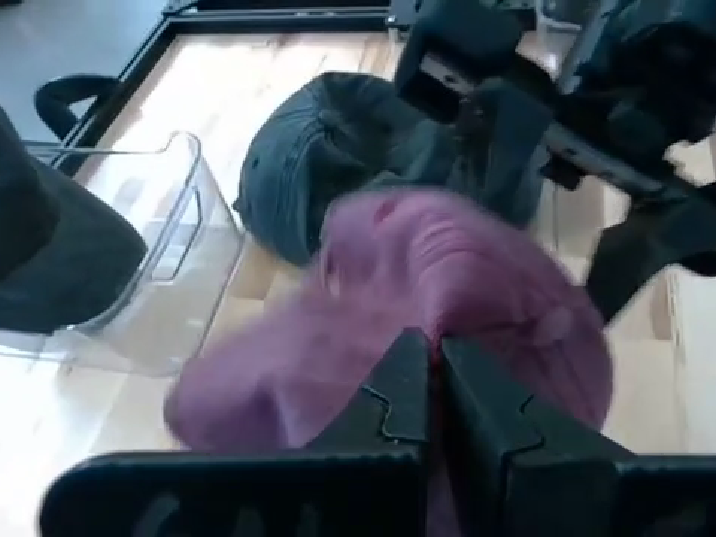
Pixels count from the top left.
Prompt: the point at [592, 82] or the point at [284, 212] nearer to camera
1. the point at [284, 212]
2. the point at [592, 82]
Response: 2.

Prompt: the point at [151, 369] or the point at [403, 346] nearer to camera
1. the point at [151, 369]
2. the point at [403, 346]
Response: 2.

Prompt: the point at [704, 175] or the point at [285, 82] nearer to camera
1. the point at [704, 175]
2. the point at [285, 82]
Response: 1.

Prompt: For the log: distance between the point at [285, 82] and the point at [592, 82]?
1. 66.7 cm
2. 45.1 cm
Response: 2.

Prompt: How far from the camera would you say the point at [273, 60] is?
1. 60.6 cm
2. 35.2 cm
3. 20.4 cm
Response: 1.

Prompt: need distance the point at [151, 369] to the point at [284, 212]
1. 16.3 cm
2. 51.6 cm
3. 91.9 cm
4. 29.0 cm
Response: 1.

